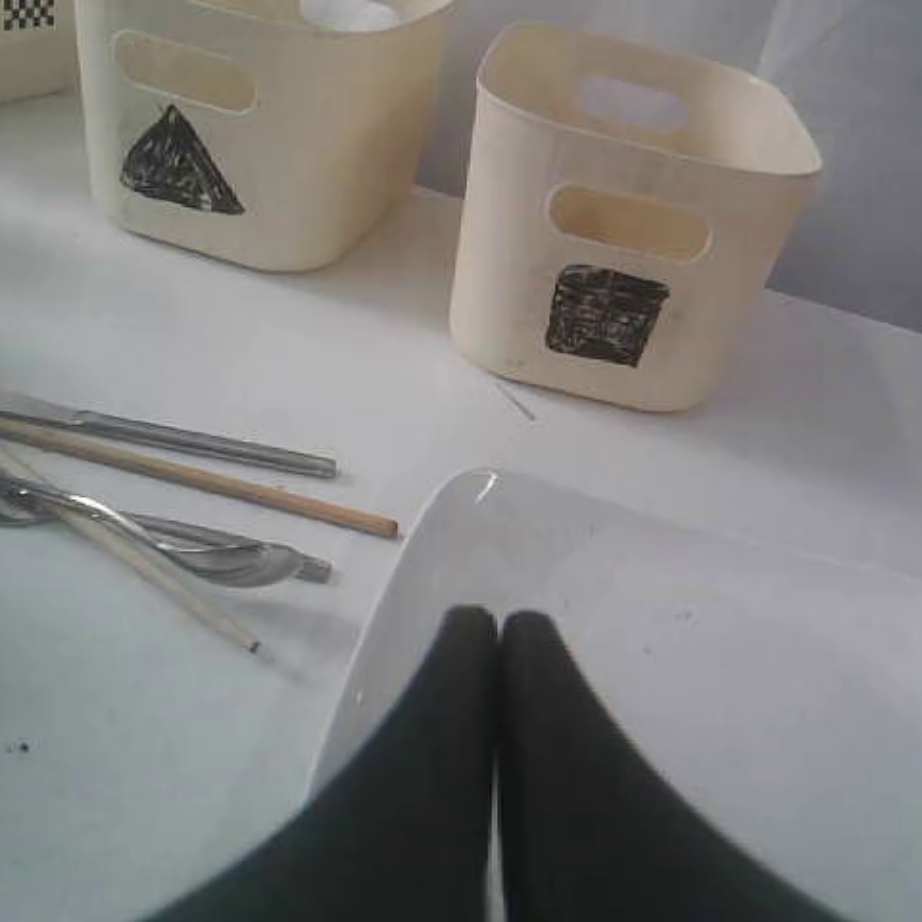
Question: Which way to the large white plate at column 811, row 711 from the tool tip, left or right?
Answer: To bring the tool in line with the large white plate at column 811, row 711, nudge it right.

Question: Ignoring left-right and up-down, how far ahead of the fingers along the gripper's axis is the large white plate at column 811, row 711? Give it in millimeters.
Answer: For the fingertips to be even with the large white plate at column 811, row 711, the arm must advance 198 mm.

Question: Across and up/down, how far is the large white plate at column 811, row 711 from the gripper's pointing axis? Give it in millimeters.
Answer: The in-plane displacement from the gripper axis to the large white plate at column 811, row 711 amounts to 120 mm right and 158 mm down.

